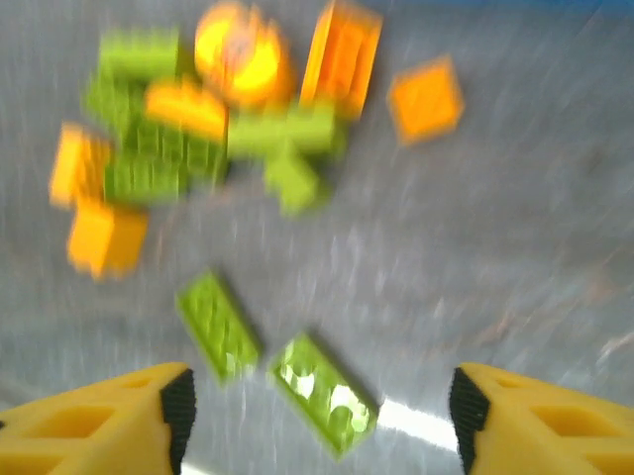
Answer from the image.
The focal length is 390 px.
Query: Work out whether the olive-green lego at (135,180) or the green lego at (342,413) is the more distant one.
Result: The olive-green lego is the more distant one.
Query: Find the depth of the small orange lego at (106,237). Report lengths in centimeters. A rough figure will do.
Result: The depth is 25cm.
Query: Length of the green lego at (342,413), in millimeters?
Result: Roughly 66mm at its longest.
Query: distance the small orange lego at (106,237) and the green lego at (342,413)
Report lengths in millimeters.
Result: Approximately 183mm.
